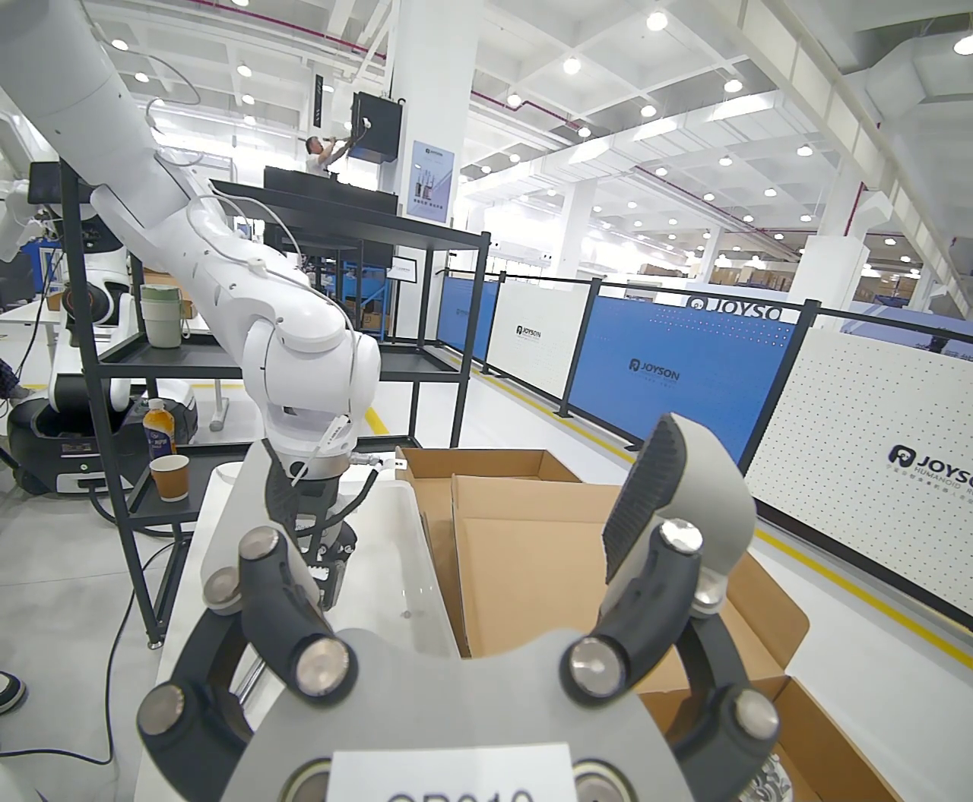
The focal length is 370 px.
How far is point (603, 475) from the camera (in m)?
1.950
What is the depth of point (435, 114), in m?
2.201
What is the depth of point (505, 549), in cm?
38.7
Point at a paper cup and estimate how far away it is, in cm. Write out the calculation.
Location: (170, 472)
Edge pixels: (169, 455), (169, 501)
Size in pixels = 501 - 455 = 46 px
Physical size ~ 10.9 cm
Distance from the camera = focal length * physical size / size in pixels = 370 * 10.9 / 46 = 87.7 cm
